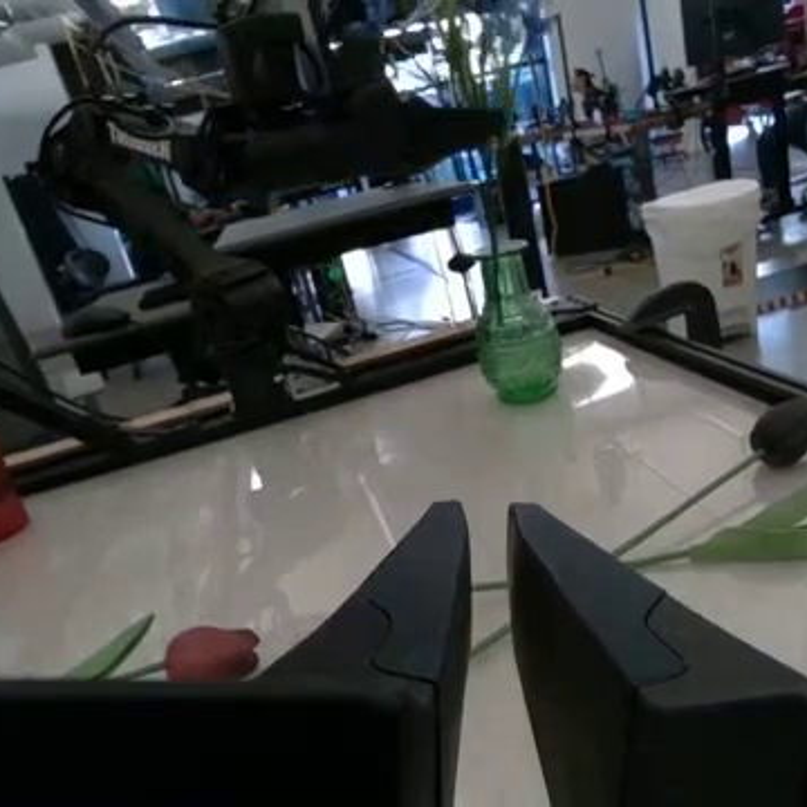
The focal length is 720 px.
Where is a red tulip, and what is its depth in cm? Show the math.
Location: (207, 651)
Endpoints: (167, 653), (256, 653)
Size in pixels = 256 - 167 = 89 px
Real size: about 4.4 cm
Distance from the camera = focal length * real size / size in pixels = 720 * 4.4 / 89 = 35.6 cm
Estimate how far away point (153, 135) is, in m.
0.647
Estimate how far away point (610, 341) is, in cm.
73.7
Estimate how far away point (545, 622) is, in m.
0.083
